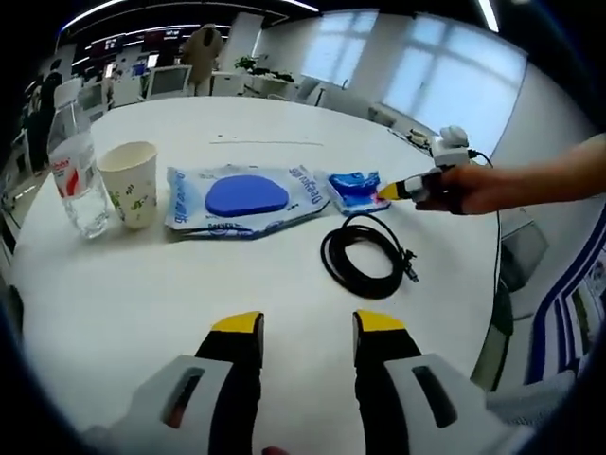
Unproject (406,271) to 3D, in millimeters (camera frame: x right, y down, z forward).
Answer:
(118, 55, 217)

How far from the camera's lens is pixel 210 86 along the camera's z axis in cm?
205.1

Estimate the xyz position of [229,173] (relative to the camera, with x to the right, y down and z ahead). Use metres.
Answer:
(-0.111, -0.072, 0.257)

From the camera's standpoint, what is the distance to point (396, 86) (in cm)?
209.2

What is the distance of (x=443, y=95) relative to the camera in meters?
1.65

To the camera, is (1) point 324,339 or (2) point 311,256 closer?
(1) point 324,339

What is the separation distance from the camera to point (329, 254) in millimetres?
217

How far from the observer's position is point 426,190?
0.28 metres

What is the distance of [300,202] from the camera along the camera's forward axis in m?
0.26

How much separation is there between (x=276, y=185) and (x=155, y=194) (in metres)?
0.16

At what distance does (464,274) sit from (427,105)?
2574 millimetres

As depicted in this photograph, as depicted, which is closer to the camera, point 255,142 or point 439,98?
point 255,142

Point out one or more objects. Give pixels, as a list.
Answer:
- coiled black cable [365,254]

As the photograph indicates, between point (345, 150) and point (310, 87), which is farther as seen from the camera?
point (310, 87)

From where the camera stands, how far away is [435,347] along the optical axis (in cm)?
16.2

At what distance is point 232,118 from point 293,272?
50.9 cm

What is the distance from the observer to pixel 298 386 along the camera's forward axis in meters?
0.12

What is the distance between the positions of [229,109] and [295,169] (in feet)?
1.52
